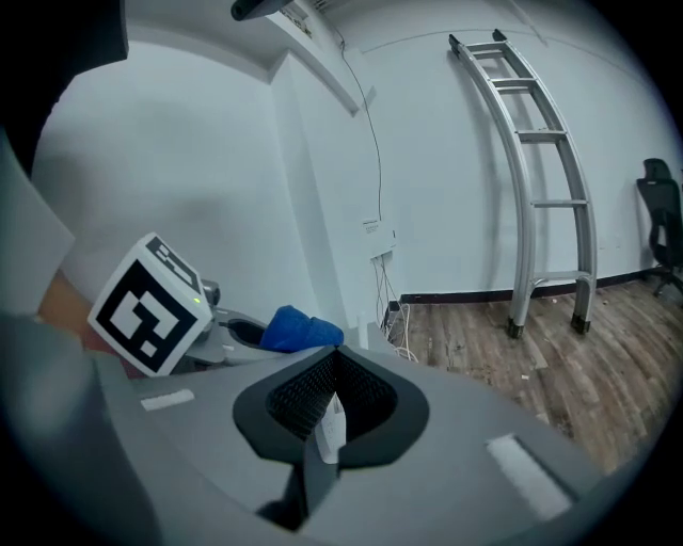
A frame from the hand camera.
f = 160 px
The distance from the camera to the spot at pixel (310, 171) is 0.460 m.
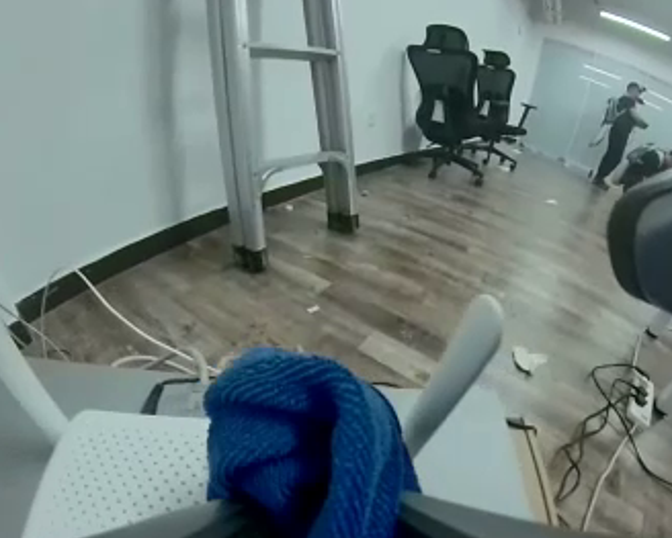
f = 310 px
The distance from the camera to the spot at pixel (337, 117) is 1.143 m.
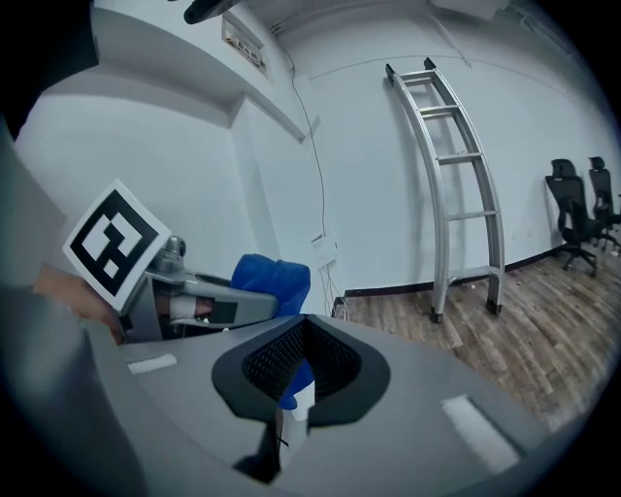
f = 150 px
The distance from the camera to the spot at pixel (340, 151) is 1.062 m.
